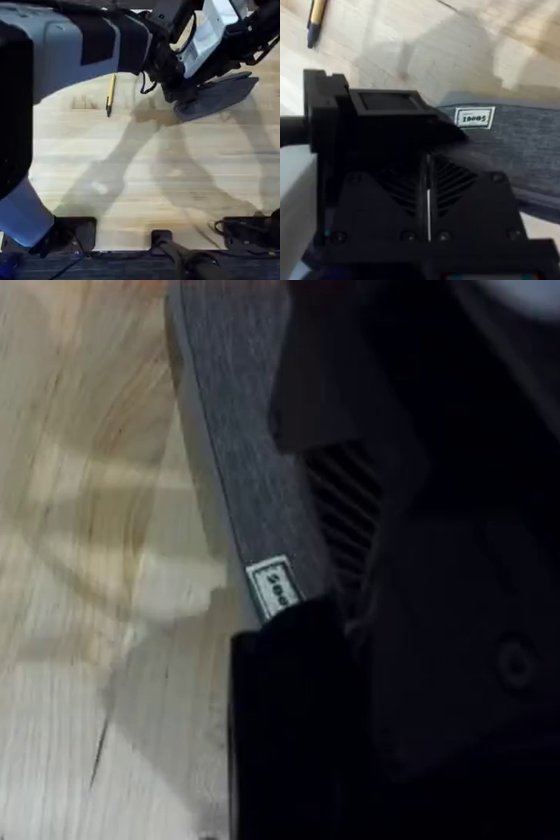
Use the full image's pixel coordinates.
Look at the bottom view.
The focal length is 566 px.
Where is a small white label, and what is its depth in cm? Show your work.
Pixel: (271, 585)
Endpoints: (254, 594), (291, 580)
Span in the image = sqrt((291 - 254)**2 + (594 - 580)**2) = 40 px
True span ~ 1.6 cm
Distance from the camera = focal length * true span / span in the image = 566 * 1.6 / 40 = 22.6 cm
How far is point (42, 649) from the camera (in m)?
0.261
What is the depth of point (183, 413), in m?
0.270
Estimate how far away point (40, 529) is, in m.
0.265
